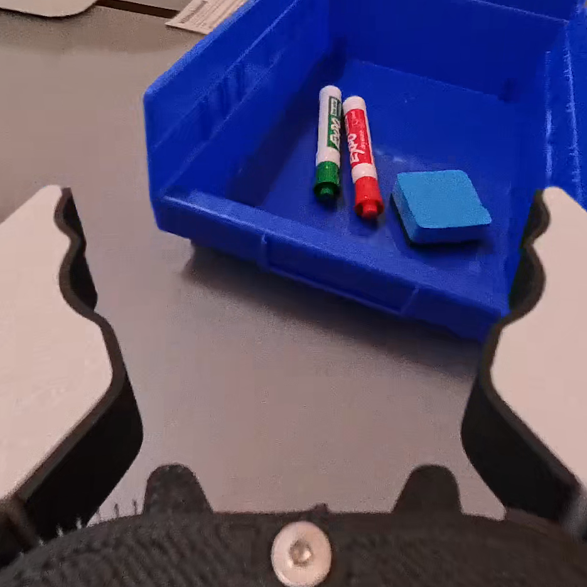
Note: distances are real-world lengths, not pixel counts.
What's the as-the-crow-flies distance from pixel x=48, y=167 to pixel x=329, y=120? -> Straight line: 197 mm.
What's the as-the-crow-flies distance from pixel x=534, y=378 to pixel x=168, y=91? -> Straight line: 215 mm.
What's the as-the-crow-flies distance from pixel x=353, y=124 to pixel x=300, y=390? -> Straight line: 200 mm.
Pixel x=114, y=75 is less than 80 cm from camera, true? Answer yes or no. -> Yes.
